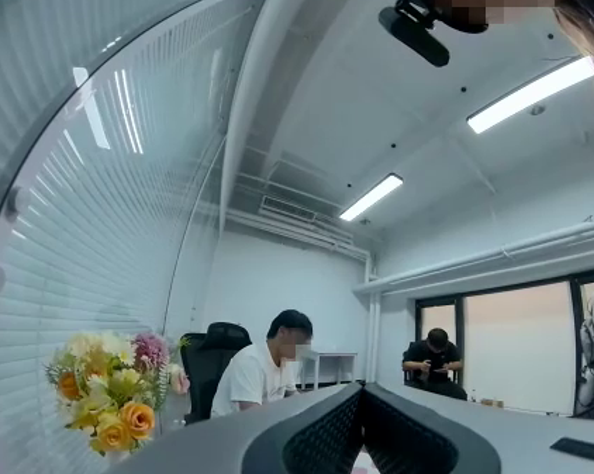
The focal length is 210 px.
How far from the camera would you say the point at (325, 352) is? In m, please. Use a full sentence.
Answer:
The camera is separated from the point at (325, 352) by 3.084 metres.
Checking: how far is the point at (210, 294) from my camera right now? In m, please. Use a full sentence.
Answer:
Seen from the camera, the point at (210, 294) lies at a depth of 3.227 metres.
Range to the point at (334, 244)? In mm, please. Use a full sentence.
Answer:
The point at (334, 244) appears at a camera distance of 3942 millimetres.
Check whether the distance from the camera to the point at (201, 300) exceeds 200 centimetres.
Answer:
yes
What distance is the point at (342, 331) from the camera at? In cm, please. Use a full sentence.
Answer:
The point at (342, 331) is at a depth of 366.9 centimetres.
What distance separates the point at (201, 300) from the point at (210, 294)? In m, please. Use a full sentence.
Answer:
The distance from the point at (201, 300) to the point at (210, 294) is 0.558 metres.
